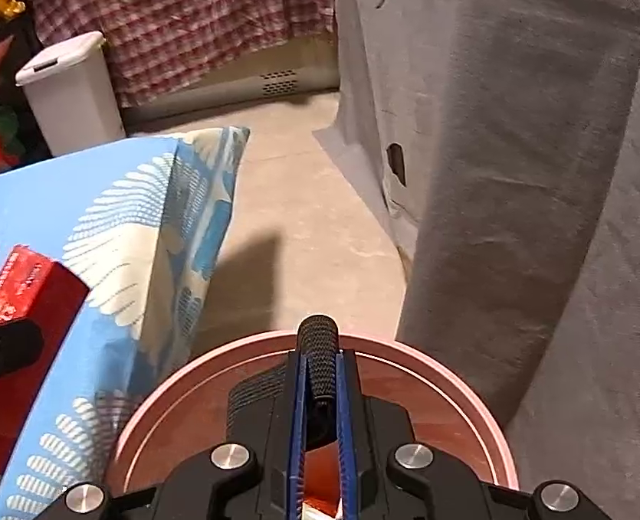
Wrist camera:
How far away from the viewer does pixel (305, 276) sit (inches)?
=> 30.7in.
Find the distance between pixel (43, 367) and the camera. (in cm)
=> 15.9cm.
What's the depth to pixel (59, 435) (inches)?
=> 9.4in.
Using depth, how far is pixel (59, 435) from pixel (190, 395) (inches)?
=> 4.0in.
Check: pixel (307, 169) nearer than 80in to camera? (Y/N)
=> Y.
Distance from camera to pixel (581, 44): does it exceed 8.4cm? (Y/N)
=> Y.
